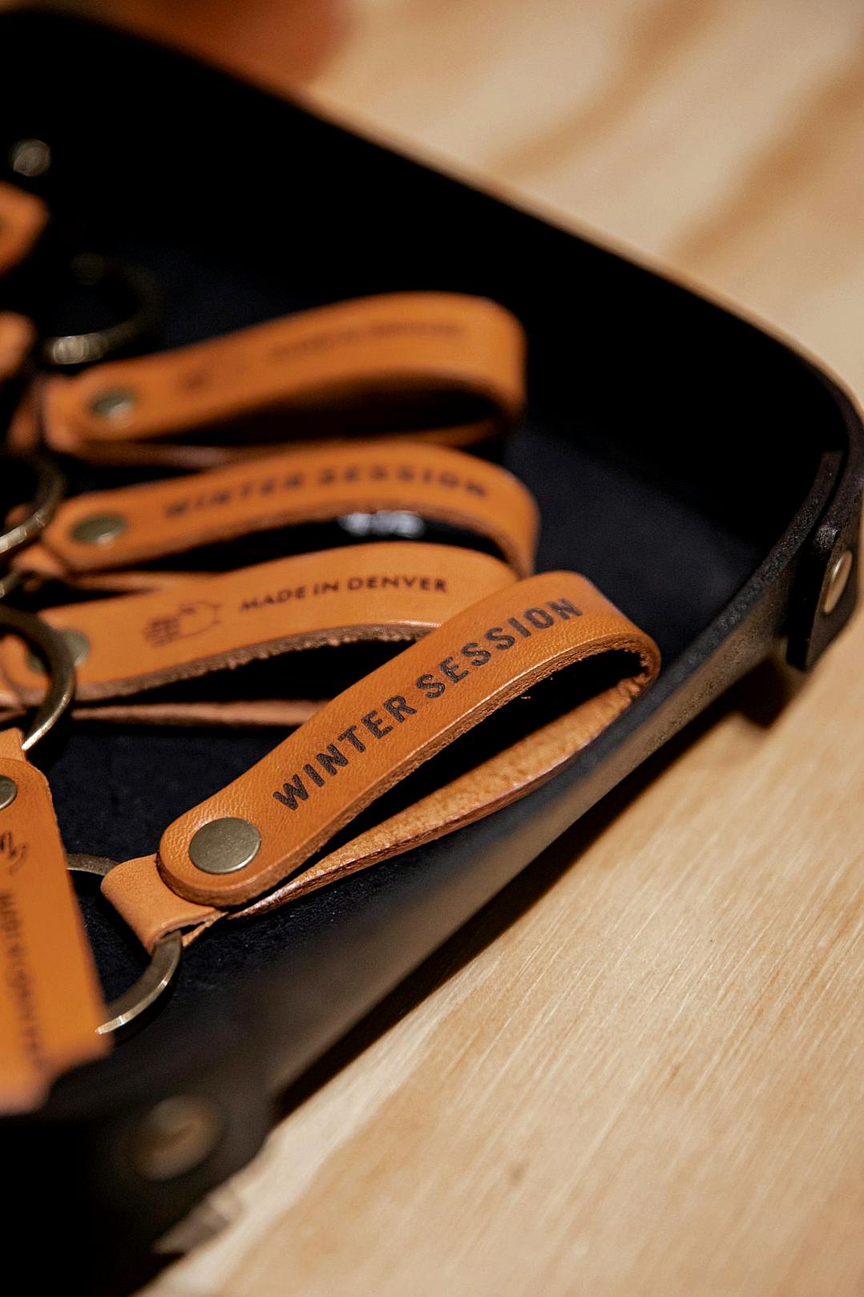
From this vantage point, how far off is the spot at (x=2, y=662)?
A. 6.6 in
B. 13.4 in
B
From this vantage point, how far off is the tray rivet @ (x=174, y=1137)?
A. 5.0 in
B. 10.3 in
B
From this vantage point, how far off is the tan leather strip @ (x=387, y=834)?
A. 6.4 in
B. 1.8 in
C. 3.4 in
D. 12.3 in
D
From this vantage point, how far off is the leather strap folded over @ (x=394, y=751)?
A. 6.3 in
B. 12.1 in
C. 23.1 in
B
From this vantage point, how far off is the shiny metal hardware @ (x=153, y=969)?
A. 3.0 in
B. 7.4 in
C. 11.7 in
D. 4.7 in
C
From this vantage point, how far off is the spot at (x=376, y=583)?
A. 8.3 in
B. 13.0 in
B
